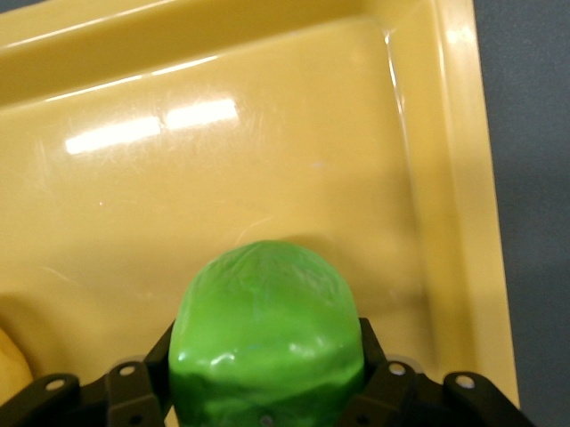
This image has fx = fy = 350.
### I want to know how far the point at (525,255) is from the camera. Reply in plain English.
157 mm from the camera.

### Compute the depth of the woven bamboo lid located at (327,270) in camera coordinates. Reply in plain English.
I can't spot any woven bamboo lid.

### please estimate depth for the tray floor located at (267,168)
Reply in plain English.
The tray floor located at (267,168) sits about 160 mm away.

